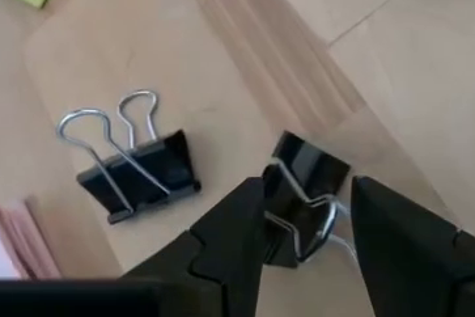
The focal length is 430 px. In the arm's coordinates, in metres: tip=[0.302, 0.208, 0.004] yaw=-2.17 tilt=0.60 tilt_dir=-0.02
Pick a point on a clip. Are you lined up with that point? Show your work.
Clip: at (300, 202)
Spot straight below the gripper: (314, 191)
Error right in the picture ≈ -0.004 m
Error up in the picture ≈ -0.003 m
Picture right, in the arm's axes = (cos(yaw), sin(yaw)) = (cos(-2.17), sin(-2.17)) = (-0.564, -0.826)
Picture up, in the arm's axes = (-sin(yaw), cos(yaw)) = (0.826, -0.564)
Move = error right × picture right + error up × picture up = -0.004 × (-0.564, -0.826) + (-0.003) × (0.826, -0.564) = (0.000, 0.005) m
Goal = tip + move = (0.302, 0.208) + (0.000, 0.005) = (0.302, 0.213) m
Length of the move = √(0.000² + 0.005²) = 0.005 m
Lined up (within 0.02 m)? 0.005 < 0.02, so yes
